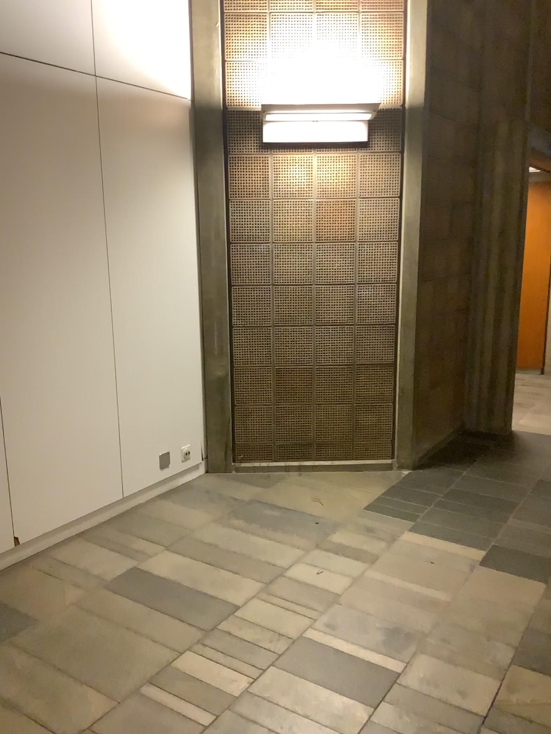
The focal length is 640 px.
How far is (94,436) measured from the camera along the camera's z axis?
3290 millimetres

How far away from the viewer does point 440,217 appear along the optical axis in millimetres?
4214

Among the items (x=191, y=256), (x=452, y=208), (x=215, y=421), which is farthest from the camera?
(x=452, y=208)

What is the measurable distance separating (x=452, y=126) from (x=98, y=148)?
2.45 metres

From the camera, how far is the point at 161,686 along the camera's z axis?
83.9 inches

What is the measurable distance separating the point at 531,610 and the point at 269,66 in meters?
3.08

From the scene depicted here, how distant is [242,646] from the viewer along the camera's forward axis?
234 centimetres

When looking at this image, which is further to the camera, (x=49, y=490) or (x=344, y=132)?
(x=344, y=132)

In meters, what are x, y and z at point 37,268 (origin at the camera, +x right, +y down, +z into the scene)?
(-1.07, -0.44, 2.88)

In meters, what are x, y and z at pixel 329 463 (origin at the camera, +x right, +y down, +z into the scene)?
(0.35, 0.62, 4.12)

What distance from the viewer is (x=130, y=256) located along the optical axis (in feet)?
11.0

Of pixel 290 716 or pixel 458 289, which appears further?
pixel 458 289

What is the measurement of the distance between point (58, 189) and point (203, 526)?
1800 millimetres

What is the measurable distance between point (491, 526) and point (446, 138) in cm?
249

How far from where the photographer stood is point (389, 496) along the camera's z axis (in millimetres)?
3703

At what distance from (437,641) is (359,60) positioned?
303 cm

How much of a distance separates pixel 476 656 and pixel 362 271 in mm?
2274

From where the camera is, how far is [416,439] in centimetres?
425

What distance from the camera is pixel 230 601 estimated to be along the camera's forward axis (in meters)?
2.63

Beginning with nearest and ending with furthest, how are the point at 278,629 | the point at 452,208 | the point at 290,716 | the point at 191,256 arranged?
the point at 290,716, the point at 278,629, the point at 191,256, the point at 452,208

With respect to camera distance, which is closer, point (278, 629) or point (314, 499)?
point (278, 629)

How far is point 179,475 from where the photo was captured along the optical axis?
384 cm

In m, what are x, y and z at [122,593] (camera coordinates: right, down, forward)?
(-0.65, 0.95, 2.69)
